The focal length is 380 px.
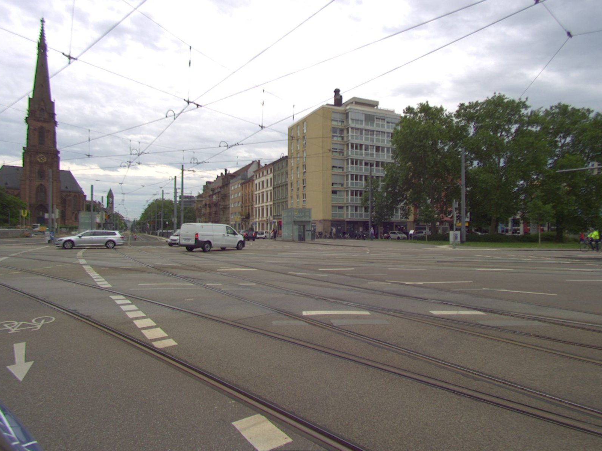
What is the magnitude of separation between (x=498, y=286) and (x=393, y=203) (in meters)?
50.0

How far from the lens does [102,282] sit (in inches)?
403

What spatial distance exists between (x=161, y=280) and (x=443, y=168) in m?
48.8

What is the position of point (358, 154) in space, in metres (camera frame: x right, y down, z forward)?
(10.16, -12.27, 66.73)

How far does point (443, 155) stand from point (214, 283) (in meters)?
46.5

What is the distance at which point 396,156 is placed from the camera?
6063cm

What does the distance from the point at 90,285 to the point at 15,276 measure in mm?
3962

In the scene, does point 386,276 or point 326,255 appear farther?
point 326,255

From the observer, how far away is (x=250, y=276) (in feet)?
38.9

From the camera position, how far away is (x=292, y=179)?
7669 cm

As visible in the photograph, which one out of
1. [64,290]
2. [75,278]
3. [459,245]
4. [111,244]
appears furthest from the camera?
[459,245]

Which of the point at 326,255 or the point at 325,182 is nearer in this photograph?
the point at 326,255

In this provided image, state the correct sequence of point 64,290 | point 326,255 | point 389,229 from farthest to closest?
point 389,229 → point 326,255 → point 64,290

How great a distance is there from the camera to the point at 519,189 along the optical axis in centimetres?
4937

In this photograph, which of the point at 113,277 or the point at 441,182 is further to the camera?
the point at 441,182

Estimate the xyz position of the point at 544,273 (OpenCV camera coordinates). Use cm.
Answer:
(842, 162, 1306)

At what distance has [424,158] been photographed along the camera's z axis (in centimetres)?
4922

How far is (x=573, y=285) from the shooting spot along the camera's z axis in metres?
9.77

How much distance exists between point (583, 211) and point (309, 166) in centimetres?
4144

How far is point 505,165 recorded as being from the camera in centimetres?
4772

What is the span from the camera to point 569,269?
14710 mm

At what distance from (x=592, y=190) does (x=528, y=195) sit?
13.1 meters

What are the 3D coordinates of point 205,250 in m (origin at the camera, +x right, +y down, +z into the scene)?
(-6.34, 1.57, 24.77)
